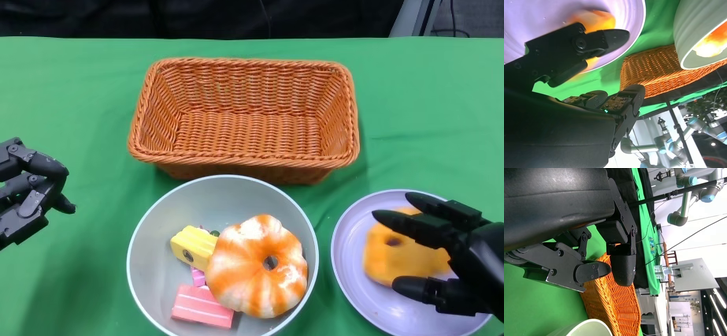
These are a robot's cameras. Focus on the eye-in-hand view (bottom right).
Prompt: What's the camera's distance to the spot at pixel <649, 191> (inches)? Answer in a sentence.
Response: The spot at pixel <649, 191> is at a depth of 42 inches.

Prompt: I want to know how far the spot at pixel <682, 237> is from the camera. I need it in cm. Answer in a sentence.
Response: The spot at pixel <682, 237> has a depth from the camera of 187 centimetres.

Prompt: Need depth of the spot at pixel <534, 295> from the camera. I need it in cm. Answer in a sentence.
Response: The spot at pixel <534, 295> is at a depth of 23 centimetres.

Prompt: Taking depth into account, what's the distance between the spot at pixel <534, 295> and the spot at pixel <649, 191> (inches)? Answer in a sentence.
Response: From the spot at pixel <534, 295> to the spot at pixel <649, 191> it is 43 inches.

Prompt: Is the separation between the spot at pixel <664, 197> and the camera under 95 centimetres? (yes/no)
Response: yes

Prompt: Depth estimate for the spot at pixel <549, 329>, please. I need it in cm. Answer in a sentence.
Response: Measured from the camera, the spot at pixel <549, 329> is 24 centimetres away.

